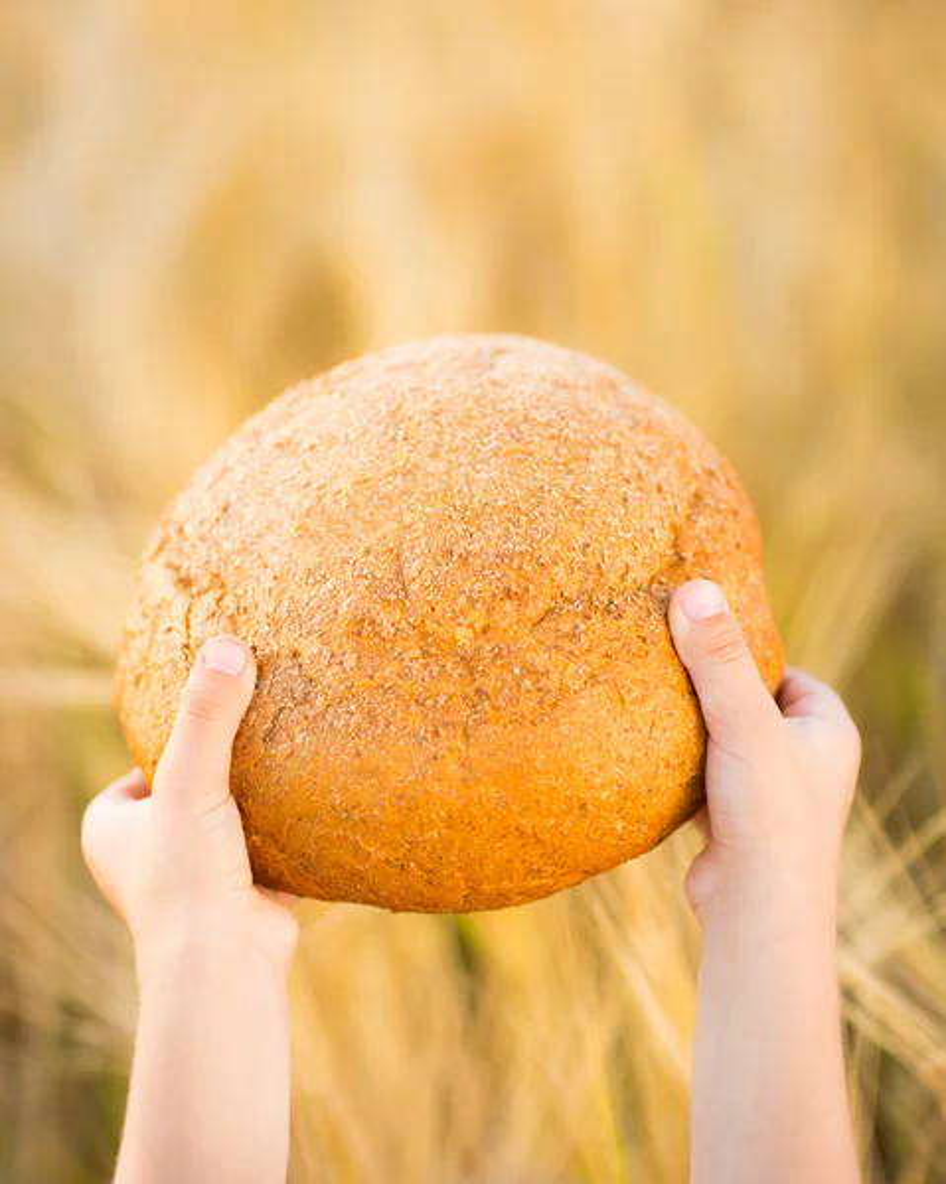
Operator: depth of the round loaf of bread at pixel [451, 620]
Report lengths in m.
Robot: 0.581 meters
Operator: depth of the surface at [654, 938]
Report lengths in m.
Robot: 0.794 meters
Operator: depth of the surface at [684, 569]
Report lengths in m.
Robot: 0.611 meters
Operator: depth of the surface at [469, 632]
Report lengths in m.
Robot: 0.582 meters
Operator: depth of the surface at [506, 399]
Report lengths in m.
Robot: 0.622 meters
